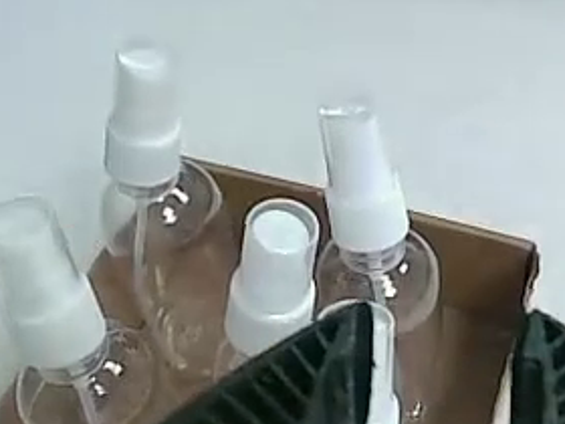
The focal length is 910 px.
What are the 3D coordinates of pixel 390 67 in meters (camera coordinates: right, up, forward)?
(0.062, 0.084, 0.527)

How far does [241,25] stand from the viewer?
0.569m

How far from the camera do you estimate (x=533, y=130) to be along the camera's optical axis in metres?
0.473

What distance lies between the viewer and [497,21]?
1.750 feet

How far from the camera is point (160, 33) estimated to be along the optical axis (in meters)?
0.570

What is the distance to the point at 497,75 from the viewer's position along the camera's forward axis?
19.81 inches

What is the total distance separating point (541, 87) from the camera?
1.604 feet

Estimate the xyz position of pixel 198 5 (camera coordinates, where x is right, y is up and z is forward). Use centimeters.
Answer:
(-5.2, 12.9, 58.3)

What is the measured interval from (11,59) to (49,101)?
0.045m

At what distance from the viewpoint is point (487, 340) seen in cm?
39.4

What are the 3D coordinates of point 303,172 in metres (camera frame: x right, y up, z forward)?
(0.011, 0.021, 0.485)

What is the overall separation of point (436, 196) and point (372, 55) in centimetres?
12.0

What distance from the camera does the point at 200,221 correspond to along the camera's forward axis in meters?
0.342

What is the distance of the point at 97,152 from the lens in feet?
1.691
